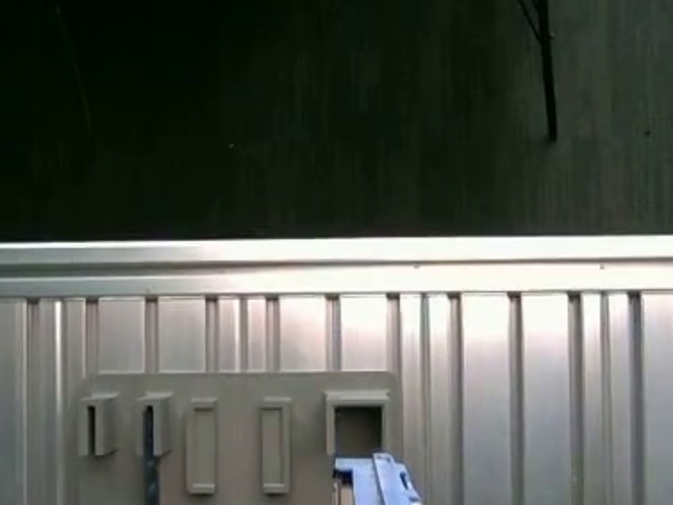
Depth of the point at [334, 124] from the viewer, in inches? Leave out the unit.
51.1
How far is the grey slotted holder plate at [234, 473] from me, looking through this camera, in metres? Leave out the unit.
0.437
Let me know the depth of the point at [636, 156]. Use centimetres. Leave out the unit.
127.8
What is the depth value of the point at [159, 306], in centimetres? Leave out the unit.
46.0
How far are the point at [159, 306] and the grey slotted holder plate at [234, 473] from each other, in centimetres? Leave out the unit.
11.9
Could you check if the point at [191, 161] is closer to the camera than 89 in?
Yes
